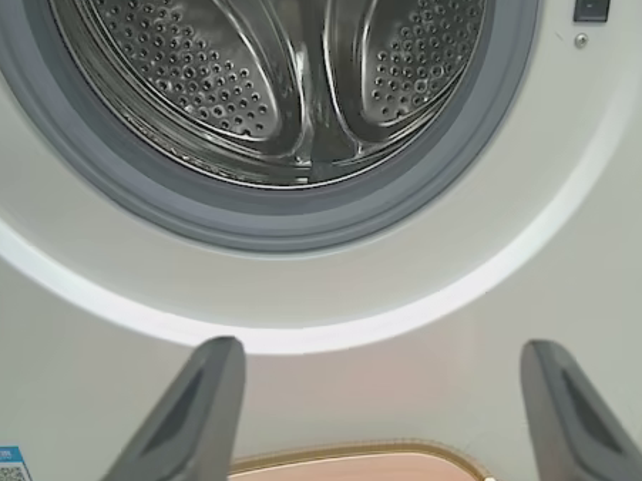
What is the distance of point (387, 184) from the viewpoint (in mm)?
422

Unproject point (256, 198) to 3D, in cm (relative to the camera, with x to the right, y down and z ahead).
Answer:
(-3.7, -2.5, 42.6)

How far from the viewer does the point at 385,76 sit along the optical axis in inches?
15.96

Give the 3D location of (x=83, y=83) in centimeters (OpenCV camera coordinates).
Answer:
(-13.1, -8.7, 41.1)

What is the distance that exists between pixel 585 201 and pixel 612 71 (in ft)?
0.251

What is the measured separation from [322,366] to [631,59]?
267 millimetres

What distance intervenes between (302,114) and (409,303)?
0.136 metres

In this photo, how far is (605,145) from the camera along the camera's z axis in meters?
0.391

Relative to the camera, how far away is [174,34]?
0.416 m

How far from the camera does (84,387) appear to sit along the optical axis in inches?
18.73

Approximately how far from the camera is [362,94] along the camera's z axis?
1.346ft

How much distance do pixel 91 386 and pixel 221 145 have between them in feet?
0.609

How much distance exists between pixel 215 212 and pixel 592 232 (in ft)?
0.758

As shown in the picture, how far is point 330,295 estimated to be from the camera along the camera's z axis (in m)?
0.449

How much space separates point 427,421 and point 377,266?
0.133m

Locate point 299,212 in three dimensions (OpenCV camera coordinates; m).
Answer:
(-0.011, -0.016, 0.431)

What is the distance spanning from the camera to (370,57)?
15.97 inches

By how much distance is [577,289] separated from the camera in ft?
1.436
